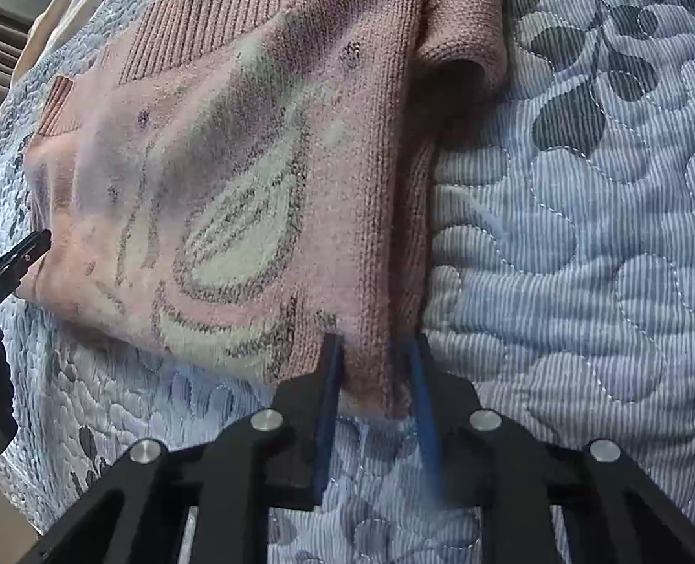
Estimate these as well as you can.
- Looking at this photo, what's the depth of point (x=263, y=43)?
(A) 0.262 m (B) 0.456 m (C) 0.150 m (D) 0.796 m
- (C) 0.150 m
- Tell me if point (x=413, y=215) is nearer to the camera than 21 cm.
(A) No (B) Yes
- (B) Yes
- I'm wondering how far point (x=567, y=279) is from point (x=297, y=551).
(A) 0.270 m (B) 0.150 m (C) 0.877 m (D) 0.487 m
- (B) 0.150 m
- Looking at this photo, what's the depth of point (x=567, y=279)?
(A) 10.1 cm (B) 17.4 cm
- (A) 10.1 cm
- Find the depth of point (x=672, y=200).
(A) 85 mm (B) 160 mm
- (A) 85 mm
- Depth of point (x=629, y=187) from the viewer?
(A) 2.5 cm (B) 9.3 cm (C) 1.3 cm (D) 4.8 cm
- (B) 9.3 cm
